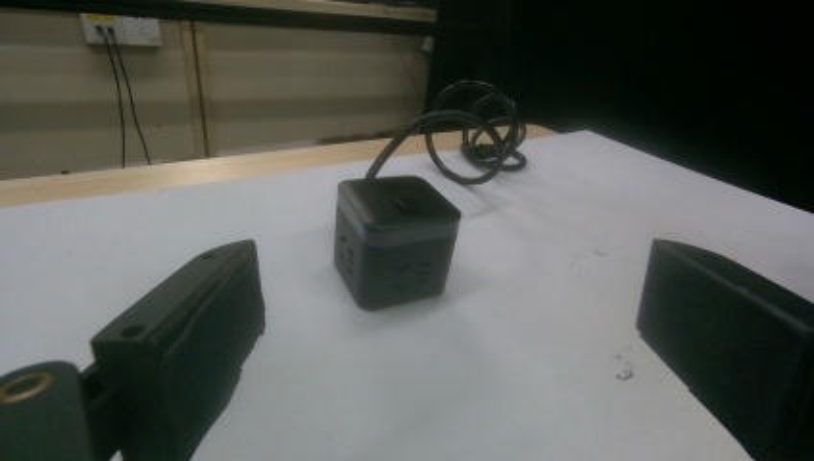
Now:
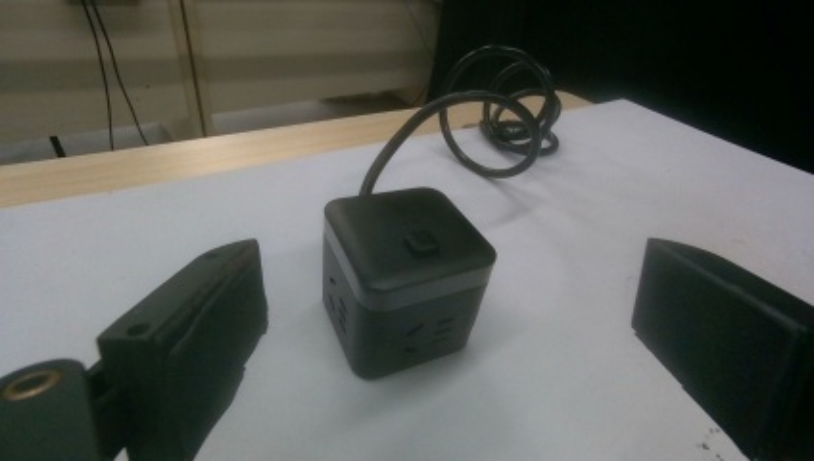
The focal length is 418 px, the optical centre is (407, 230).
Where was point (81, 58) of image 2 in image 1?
[102, 100]
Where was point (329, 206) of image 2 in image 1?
[341, 185]
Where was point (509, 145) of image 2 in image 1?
[484, 161]
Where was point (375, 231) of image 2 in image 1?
[375, 198]
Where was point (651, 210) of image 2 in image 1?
[600, 211]
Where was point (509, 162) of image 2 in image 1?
[483, 173]
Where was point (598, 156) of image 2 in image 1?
[559, 172]
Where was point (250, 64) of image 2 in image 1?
[255, 106]
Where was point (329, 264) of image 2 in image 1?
[341, 226]
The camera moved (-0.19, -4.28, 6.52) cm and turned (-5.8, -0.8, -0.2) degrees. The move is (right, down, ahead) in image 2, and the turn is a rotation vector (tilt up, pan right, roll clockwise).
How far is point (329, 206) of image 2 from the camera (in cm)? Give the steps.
In image 1: (341, 185)
Lens distortion: small
With the camera's turn undone = (341, 185) rotated by (5.8, 0.8, 0.2) degrees = (346, 141)
Shift in y = 141 - 206 = -65 px
Pixels from centre = 141 - 230 = -89 px
Depth = (focal length × move down - pixels from centre × move ahead) / shift = (418 × (-4.28) - (-89) × 6.52) / (-65) = (-1789.04 - (-580.28)) / (-65) = -1208.76 / (-65) = 18.6 cm
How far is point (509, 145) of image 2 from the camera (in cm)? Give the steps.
In image 1: (484, 161)
Lens distortion: small
With the camera's turn undone = (484, 161) rotated by (5.8, 0.8, 0.2) degrees = (492, 117)
Shift in y = 117 - 145 = -28 px
Pixels from centre = 117 - 230 = -113 px
Depth = (focal length × move down - pixels from centre × move ahead) / shift = (418 × (-4.28) - (-113) × 6.52) / (-28) = (-1789.04 - (-736.76)) / (-28) = -1052.28 / (-28) = 37.6 cm
